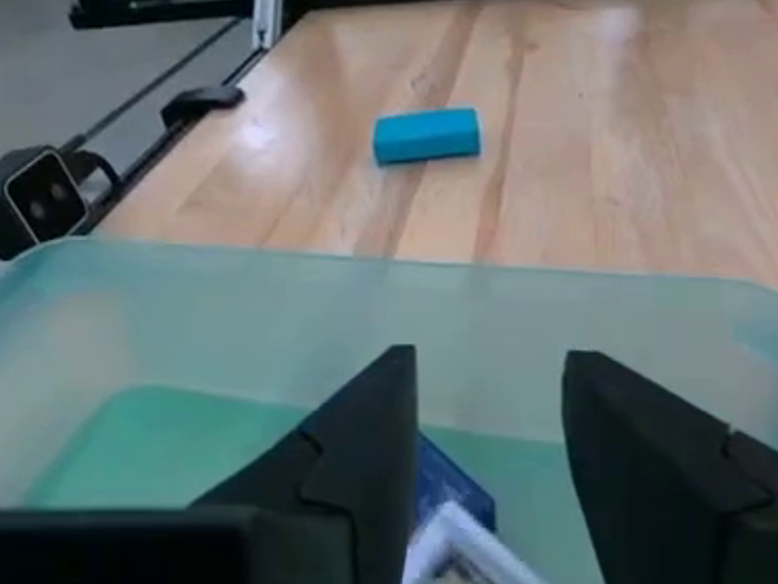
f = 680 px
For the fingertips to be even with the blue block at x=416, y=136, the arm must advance 0.295 m.
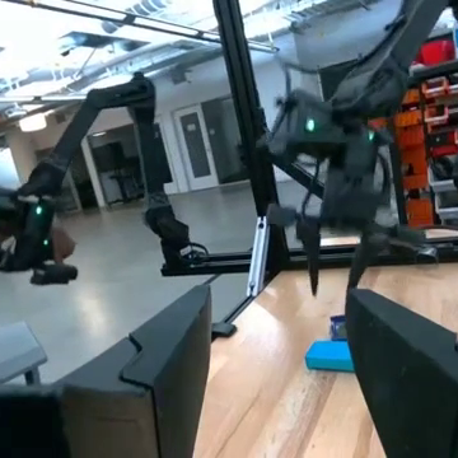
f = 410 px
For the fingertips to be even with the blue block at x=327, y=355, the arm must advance 0.263 m.
